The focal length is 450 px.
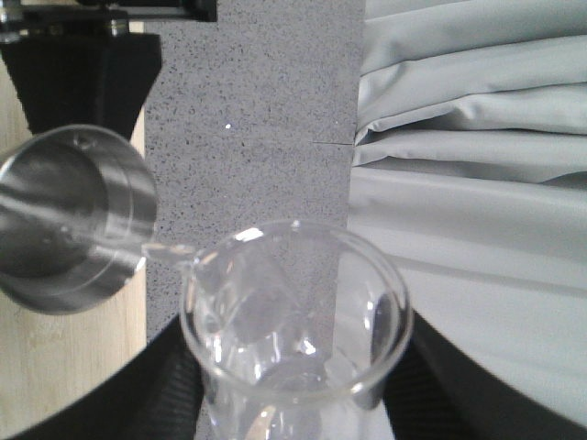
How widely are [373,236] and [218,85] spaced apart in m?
0.309

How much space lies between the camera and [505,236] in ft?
1.620

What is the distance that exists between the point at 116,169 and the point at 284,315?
0.059 m

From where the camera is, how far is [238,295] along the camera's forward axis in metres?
0.108

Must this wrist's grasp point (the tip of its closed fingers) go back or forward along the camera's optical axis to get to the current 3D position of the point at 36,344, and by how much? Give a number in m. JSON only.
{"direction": "forward", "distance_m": 0.130}

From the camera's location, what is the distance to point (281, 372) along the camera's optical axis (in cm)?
11.6

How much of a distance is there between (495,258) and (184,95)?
385 mm

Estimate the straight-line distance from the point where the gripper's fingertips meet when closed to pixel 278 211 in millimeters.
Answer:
338

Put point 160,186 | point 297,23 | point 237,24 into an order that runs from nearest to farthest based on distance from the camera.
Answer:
1. point 160,186
2. point 237,24
3. point 297,23

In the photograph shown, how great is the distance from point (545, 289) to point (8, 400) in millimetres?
500

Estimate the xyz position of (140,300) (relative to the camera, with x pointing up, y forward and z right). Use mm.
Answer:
(-60, 302, -104)

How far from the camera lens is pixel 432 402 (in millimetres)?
79

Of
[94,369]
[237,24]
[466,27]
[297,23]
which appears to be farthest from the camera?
[466,27]

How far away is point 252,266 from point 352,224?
493mm

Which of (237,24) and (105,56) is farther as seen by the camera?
(237,24)

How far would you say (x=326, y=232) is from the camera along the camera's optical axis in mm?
111

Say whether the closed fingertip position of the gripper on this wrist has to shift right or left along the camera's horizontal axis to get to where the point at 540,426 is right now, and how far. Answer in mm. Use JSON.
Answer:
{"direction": "right", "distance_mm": 33}

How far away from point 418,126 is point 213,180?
263mm

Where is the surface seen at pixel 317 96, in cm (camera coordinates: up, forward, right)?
(12.2, 48.3, 2.2)

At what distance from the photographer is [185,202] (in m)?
0.349

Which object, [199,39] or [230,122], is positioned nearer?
[199,39]

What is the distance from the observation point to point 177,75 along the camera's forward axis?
0.326 metres

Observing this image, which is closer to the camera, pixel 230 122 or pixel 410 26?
pixel 230 122

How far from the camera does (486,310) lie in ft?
1.735

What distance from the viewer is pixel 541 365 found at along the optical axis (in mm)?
491

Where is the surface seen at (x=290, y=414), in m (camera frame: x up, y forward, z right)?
(-0.046, 0.101, -0.002)

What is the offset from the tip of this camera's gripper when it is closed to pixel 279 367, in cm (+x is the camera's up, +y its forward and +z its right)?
(-0.9, -0.1, -0.5)
